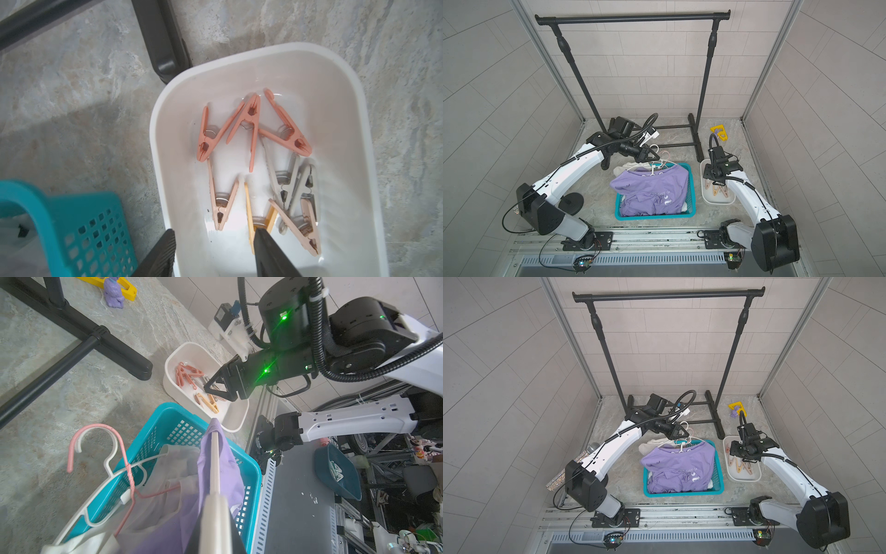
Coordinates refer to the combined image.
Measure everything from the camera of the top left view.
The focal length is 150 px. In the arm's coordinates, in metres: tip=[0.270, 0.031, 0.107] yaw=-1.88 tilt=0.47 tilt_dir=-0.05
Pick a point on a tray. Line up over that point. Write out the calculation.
Tray: pixel (158, 144)
Where the gripper would land: (225, 190)
Offset right in the image ~ -0.055 m
Offset up in the image ~ 0.052 m
Image right, in the arm's axes = (cos(yaw), sin(yaw)) = (cos(-1.88), sin(-1.88)) = (-0.304, -0.953)
Image up, in the arm's axes = (-sin(yaw), cos(yaw)) = (0.953, -0.304)
Move = offset right * image right + offset up * image up = -0.055 * (-0.304, -0.953) + 0.052 * (0.953, -0.304) = (0.066, 0.037) m
Goal = tip + move = (0.270, 0.031) + (0.066, 0.037) = (0.336, 0.068) m
Length of the move = sqrt(0.066**2 + 0.037**2) = 0.076 m
Already lined up (within 0.02 m)? 0.076 >= 0.02, so no
